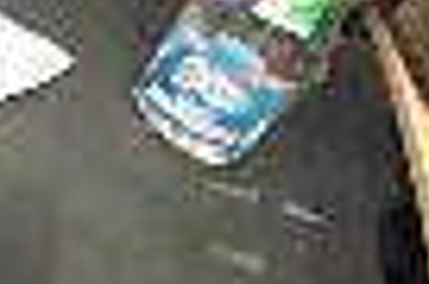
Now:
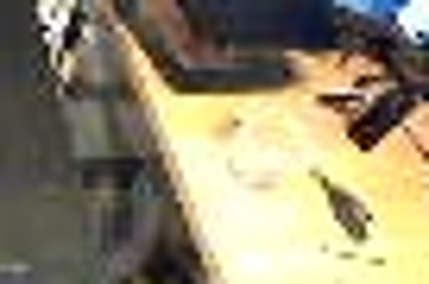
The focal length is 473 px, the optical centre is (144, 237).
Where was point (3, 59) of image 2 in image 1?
hidden
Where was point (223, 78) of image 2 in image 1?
out of view
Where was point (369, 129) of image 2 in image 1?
out of view
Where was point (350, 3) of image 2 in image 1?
out of view
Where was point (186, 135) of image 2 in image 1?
out of view
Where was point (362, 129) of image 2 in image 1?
out of view
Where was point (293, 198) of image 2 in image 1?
out of view
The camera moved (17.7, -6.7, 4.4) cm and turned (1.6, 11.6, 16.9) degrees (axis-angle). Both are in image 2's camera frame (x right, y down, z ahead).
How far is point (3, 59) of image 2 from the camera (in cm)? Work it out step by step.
Match in image 1: hidden, so can't triangulate
Depth by eye: about 55.6 cm
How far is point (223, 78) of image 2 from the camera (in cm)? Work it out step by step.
Match in image 1: out of view, so can't triangulate
Depth by eye: about 75.9 cm
